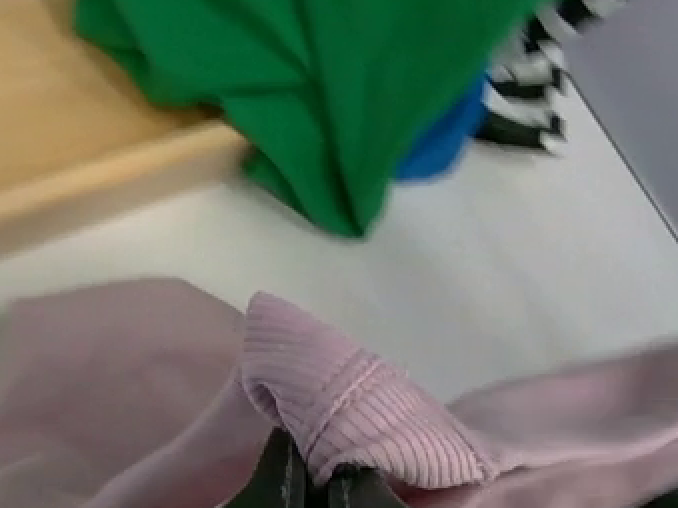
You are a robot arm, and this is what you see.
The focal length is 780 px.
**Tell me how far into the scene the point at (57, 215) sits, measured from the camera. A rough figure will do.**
43 cm

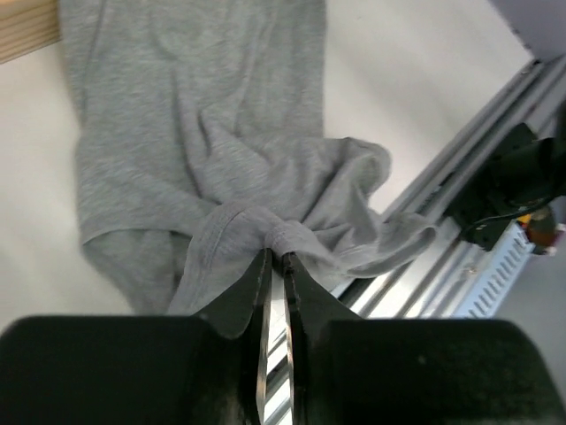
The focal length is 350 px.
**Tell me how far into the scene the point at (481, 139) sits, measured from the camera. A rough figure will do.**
44 cm

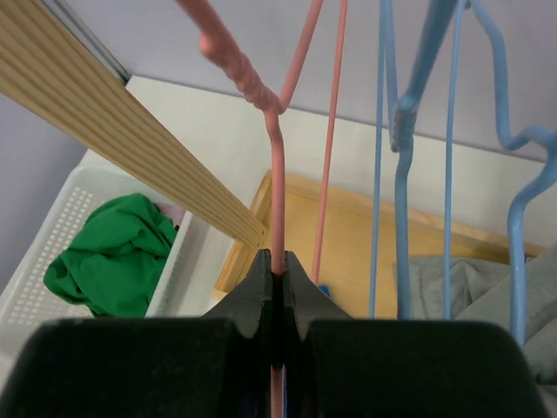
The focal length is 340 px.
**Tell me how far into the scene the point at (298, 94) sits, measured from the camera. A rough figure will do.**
65 cm

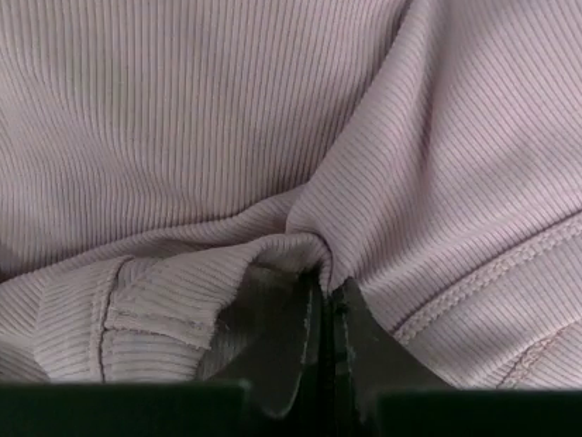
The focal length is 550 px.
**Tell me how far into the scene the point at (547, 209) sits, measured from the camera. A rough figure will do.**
13 cm

